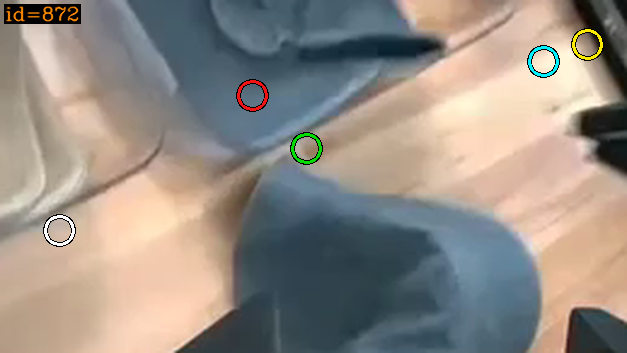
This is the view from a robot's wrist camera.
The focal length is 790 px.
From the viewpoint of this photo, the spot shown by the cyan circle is 69 centimeters away.
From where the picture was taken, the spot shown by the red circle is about 49 centimeters away.
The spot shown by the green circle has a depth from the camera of 54 centimeters.
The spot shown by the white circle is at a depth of 44 centimeters.
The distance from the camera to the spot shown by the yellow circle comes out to 73 centimeters.
